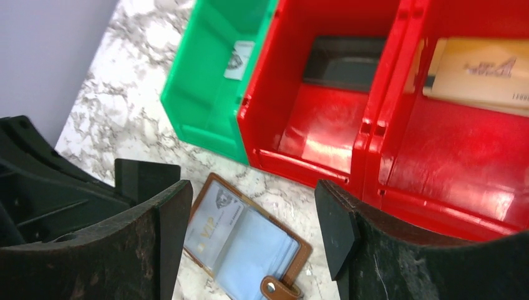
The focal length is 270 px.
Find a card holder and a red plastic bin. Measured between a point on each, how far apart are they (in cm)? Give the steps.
Card holder: pixel (248, 251), depth ~ 29.4 cm
Red plastic bin: pixel (305, 121), depth ~ 30.1 cm
Offset across the image ~ 15.6 cm
Depth offset = 30.1 - 29.4 = 0.7 cm
Total distance = sqrt(offset across the image**2 + depth offset**2) = sqrt(15.6**2 + 0.7**2) = 15.6 cm
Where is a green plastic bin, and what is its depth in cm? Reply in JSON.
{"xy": [224, 35], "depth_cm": 35.6}
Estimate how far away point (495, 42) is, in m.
0.223
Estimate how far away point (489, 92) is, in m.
0.218
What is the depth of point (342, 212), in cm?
10.4
